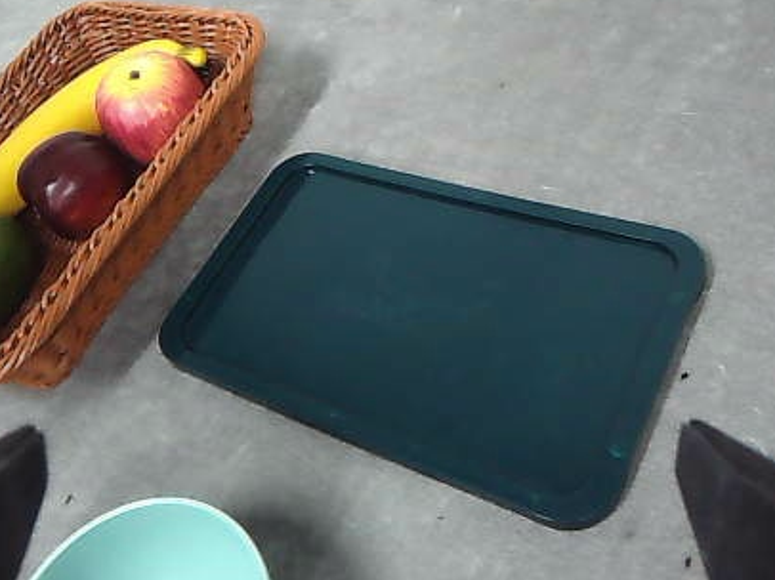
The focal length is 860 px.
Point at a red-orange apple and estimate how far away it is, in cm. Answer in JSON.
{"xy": [151, 103], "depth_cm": 53.0}
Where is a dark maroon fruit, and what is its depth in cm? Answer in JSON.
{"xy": [75, 180], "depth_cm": 51.6}
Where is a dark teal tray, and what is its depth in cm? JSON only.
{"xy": [441, 332], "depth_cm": 44.4}
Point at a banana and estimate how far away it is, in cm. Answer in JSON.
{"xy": [25, 144], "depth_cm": 57.0}
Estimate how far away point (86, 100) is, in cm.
57.5
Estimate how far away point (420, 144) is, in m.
0.538
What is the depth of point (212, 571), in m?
0.380
